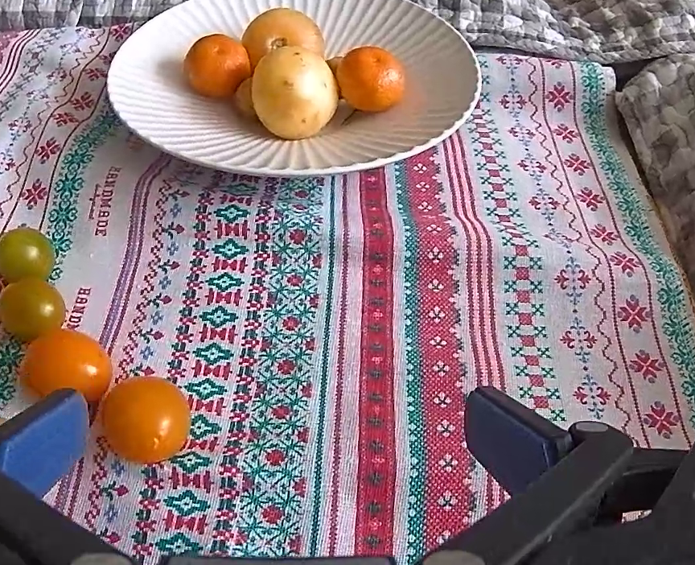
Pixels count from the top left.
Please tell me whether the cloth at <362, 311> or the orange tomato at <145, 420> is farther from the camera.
the cloth
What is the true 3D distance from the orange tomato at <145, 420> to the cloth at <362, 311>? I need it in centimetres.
about 10.6 centimetres
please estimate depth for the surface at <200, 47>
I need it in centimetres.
about 31.4 centimetres
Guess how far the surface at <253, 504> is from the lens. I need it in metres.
about 0.204 metres
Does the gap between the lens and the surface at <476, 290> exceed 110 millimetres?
yes
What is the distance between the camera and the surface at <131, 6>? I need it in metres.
about 0.394 metres
